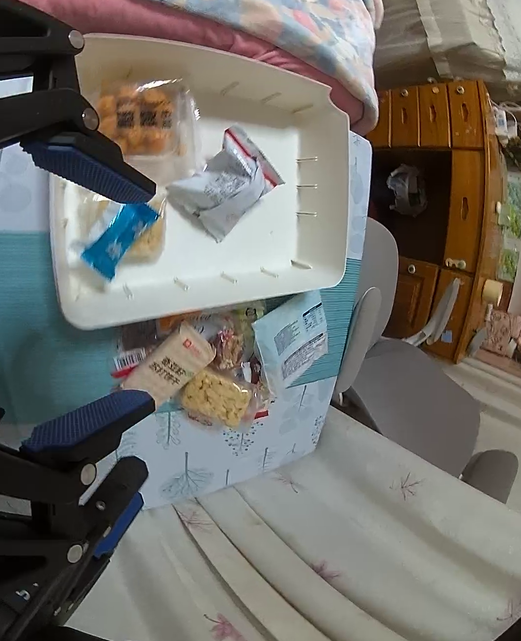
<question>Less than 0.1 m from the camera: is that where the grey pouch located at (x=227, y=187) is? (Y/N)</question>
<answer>N.</answer>
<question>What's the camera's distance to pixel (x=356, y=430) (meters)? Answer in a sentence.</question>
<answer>Pixel (x=356, y=430) has a depth from the camera of 0.617 m.</answer>
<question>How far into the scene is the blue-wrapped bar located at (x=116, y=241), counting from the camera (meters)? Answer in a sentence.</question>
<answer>Seen from the camera, the blue-wrapped bar located at (x=116, y=241) lies at a depth of 0.230 m.</answer>
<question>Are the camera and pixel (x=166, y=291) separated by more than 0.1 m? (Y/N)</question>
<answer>Y.</answer>
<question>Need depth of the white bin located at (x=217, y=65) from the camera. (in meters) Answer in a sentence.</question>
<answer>The white bin located at (x=217, y=65) is at a depth of 0.212 m.</answer>
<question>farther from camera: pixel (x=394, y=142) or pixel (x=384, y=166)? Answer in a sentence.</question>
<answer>Out of pixel (x=394, y=142) and pixel (x=384, y=166), the one further from the camera is pixel (x=384, y=166).</answer>
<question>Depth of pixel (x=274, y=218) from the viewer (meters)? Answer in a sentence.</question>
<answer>From where the picture was taken, pixel (x=274, y=218) is about 0.384 m away.</answer>
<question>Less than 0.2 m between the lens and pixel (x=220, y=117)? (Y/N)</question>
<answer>N.</answer>
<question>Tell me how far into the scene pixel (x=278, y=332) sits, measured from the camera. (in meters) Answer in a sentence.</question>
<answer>The distance from the camera to pixel (x=278, y=332) is 0.404 m.</answer>
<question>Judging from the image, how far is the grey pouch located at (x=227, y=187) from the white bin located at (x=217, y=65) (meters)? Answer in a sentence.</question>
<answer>The segment joining the grey pouch located at (x=227, y=187) and the white bin located at (x=217, y=65) has a length of 0.131 m.</answer>
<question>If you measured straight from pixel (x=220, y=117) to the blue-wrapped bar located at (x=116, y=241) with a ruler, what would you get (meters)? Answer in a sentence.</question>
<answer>In the real scene, pixel (x=220, y=117) and the blue-wrapped bar located at (x=116, y=241) are separated by 0.199 m, point to point.</answer>
